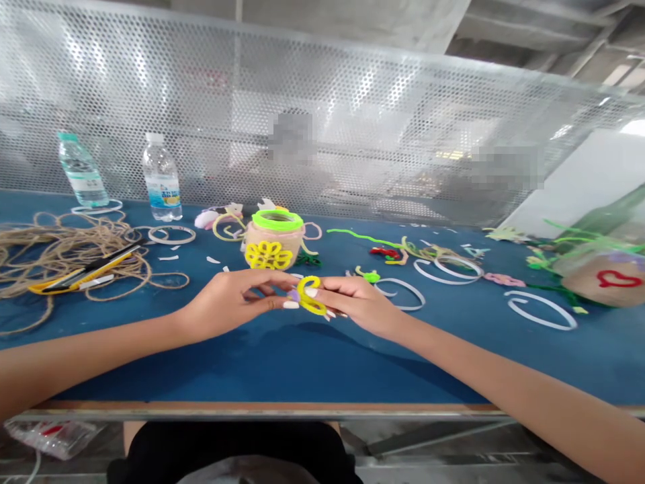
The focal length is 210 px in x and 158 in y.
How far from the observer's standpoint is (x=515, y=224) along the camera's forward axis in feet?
2.976

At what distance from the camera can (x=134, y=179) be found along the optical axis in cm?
51.0

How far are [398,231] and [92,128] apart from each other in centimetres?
97.5

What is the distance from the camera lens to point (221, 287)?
17.9 cm

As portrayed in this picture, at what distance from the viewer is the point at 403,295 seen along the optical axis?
0.385 meters

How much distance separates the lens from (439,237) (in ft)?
2.505

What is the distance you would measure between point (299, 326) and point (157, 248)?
31.0 centimetres

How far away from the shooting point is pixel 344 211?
2.563ft

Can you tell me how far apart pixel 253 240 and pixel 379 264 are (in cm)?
28.4

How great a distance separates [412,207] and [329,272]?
2.307 ft

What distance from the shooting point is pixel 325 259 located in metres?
0.452

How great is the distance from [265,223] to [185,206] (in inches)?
17.86

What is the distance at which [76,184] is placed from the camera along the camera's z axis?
0.396m

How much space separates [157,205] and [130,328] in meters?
0.404

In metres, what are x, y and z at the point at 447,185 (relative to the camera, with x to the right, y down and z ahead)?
(0.559, -0.345, 1.169)

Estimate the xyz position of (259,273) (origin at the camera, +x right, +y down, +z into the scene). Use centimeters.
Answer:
(-6.3, 4.1, 20.4)

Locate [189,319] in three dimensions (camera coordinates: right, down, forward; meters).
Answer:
(-0.113, 0.089, 0.161)

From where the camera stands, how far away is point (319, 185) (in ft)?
2.729
